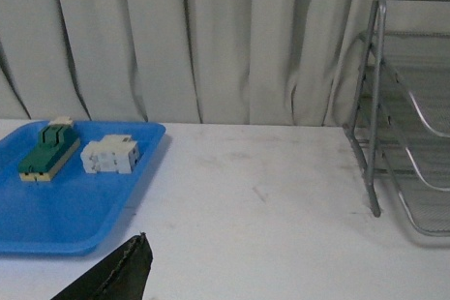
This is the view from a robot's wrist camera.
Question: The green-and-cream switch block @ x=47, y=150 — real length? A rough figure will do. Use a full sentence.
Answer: Tip to tip, the green-and-cream switch block @ x=47, y=150 measures about 121 mm.

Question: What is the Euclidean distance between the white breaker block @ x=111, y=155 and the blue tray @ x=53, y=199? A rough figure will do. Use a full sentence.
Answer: The estimated distance from the blue tray to the white breaker block @ x=111, y=155 is 102 mm.

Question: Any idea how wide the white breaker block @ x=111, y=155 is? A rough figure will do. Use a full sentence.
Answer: The physical width of the white breaker block @ x=111, y=155 comes out to 85 mm.

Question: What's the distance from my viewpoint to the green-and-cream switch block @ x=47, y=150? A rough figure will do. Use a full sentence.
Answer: Measured from the camera, the green-and-cream switch block @ x=47, y=150 is 603 mm away.

